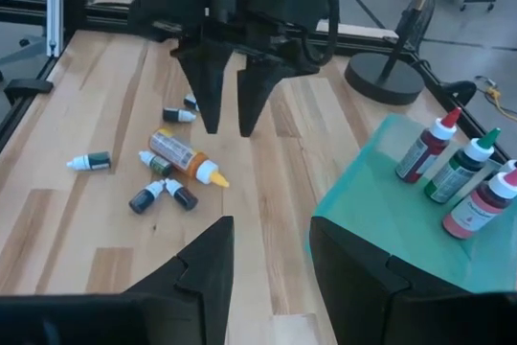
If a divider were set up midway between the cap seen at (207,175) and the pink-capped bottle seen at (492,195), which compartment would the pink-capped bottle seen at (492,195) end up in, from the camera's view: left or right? Right
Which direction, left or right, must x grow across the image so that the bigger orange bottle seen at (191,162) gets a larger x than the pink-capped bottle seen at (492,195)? Left
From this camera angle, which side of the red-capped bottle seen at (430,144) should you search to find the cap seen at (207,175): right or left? Left
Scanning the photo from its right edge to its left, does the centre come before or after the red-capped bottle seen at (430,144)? After
